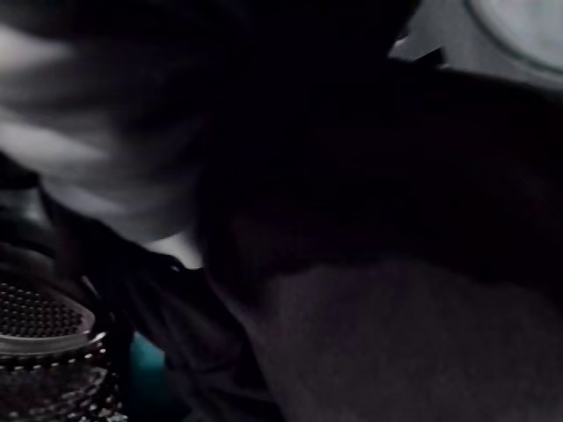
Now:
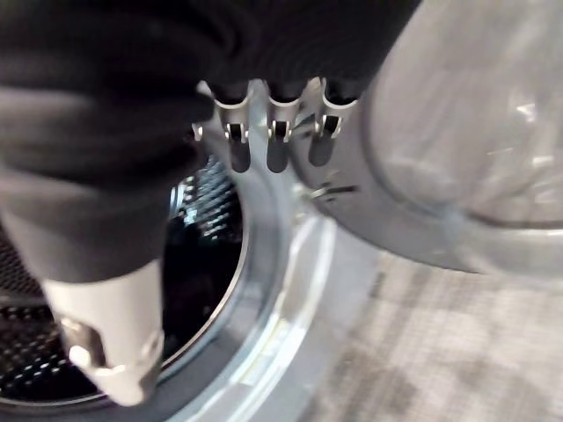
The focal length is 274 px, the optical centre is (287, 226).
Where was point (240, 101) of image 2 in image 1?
moved
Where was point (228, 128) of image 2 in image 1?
moved
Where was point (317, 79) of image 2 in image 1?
moved
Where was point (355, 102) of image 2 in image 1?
moved
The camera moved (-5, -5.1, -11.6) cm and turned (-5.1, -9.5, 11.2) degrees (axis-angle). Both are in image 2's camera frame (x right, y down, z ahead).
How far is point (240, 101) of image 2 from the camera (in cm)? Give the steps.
In image 1: it moved, so can't triangulate
Depth: about 12.6 cm
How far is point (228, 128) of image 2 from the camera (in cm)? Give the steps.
In image 1: it moved, so can't triangulate
Depth: about 14.4 cm
